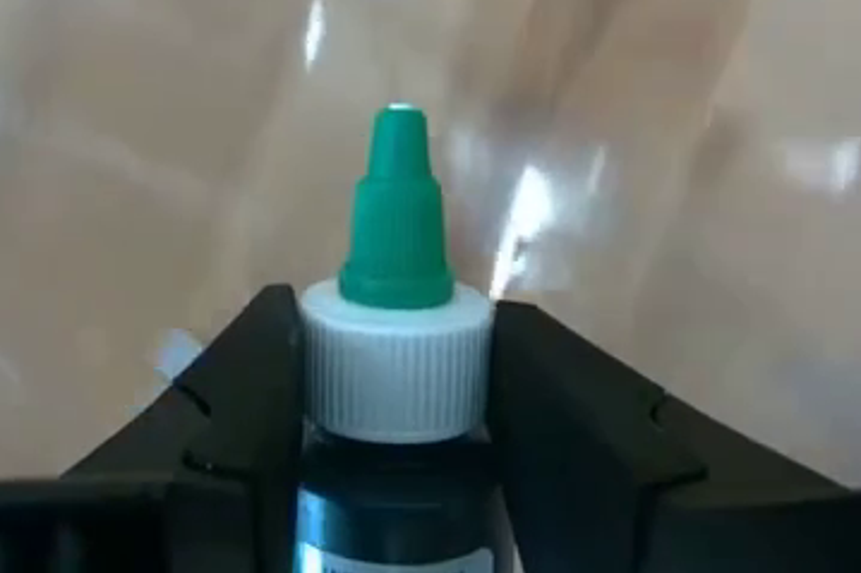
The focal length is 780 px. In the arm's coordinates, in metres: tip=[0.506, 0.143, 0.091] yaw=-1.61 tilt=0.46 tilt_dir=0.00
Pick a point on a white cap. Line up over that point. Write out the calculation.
White cap: at (392, 360)
Going straight down, the gripper lands at: (404, 327)
Error right in the picture ≈ -0.003 m
Error up in the picture ≈ -0.002 m
Picture right, in the arm's axes = (cos(yaw), sin(yaw)) = (cos(-1.61), sin(-1.61)) = (-0.039, -0.999)
Picture up, in the arm's axes = (-sin(yaw), cos(yaw)) = (0.999, -0.039)
Move = error right · picture right + error up · picture up = -0.003 · (-0.039, -0.999) + (-0.002) · (0.999, -0.039) = (-0.002, 0.003) m
New position = tip + move = (0.506, 0.143) + (-0.002, 0.003) = (0.504, 0.146) m
Distance to move = √((-0.002)² + 0.003²) = 0.004 m
Already lined up (within 0.02 m)? 0.004 < 0.02, so yes
